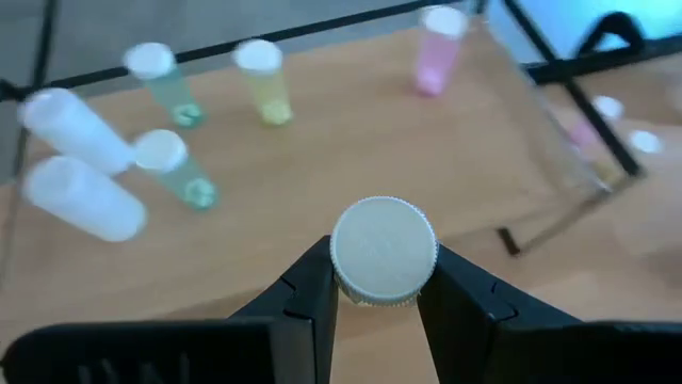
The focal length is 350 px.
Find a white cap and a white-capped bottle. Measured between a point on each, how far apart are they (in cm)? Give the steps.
White cap: pixel (343, 280), depth ~ 8.6 cm
White-capped bottle: pixel (384, 253), depth ~ 8.7 cm
Gap across the image ~ 1.2 cm
Depth gap = 8.7 - 8.6 = 0.1 cm
Distance = sqrt(gap across the image**2 + depth gap**2) = sqrt(1.2**2 + 0.1**2) = 1.2 cm
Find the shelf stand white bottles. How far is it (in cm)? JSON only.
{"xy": [80, 197], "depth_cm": 18.6}
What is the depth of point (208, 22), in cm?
185.2
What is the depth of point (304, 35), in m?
1.73
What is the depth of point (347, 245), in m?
0.09
